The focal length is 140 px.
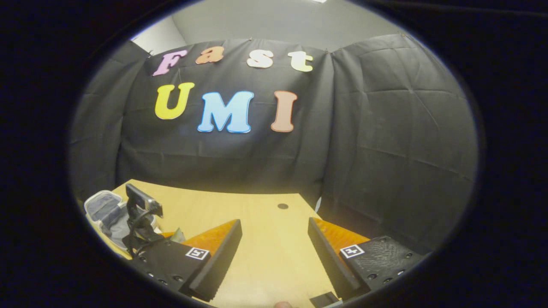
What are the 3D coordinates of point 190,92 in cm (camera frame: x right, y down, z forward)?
(-55.8, -49.4, 68.2)

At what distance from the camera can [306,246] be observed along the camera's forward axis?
34.2 cm

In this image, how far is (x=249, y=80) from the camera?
723mm

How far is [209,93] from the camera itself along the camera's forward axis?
0.70m

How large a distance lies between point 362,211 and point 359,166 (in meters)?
0.26

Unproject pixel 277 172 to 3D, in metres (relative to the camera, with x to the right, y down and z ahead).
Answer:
(0.015, 0.101, 0.824)

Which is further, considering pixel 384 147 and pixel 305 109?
pixel 305 109

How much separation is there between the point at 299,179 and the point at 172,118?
96.2 centimetres

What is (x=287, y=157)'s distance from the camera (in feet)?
2.69

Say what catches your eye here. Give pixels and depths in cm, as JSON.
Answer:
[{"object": "table", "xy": [257, 213], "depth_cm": 51.9}]

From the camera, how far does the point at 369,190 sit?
523 millimetres

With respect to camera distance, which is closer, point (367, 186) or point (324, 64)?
point (367, 186)

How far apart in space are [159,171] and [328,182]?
1141 millimetres

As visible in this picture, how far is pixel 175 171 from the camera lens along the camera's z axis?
2.371 feet

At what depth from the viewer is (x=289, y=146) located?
81.4cm

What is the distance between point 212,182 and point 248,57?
0.98m

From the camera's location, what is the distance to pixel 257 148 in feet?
2.59
